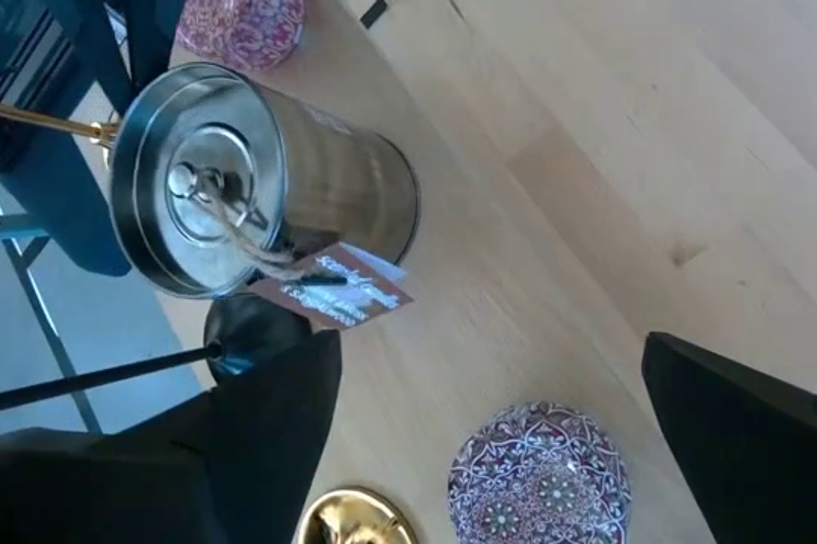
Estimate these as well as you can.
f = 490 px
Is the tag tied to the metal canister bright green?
No, the tag tied to the canister is reddish-brown with pale writing on it.

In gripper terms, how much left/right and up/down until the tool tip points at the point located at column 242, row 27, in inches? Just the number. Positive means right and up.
[-4.2, 3.2]

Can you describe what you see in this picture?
Between your dark gripper fingers I see a wooden surface with a lidded metal canister that has a tag tied on with string, patterned round items, a shiny gold object and a black object with a long thin handle.

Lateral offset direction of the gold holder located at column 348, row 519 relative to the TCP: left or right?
left

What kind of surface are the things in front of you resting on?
They are resting on a light-coloured wooden surface.

